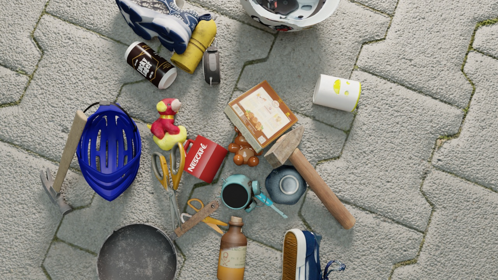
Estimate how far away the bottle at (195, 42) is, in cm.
95.7
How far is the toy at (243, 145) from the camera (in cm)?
93.7
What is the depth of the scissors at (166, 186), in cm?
90.3
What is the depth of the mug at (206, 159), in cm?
92.3
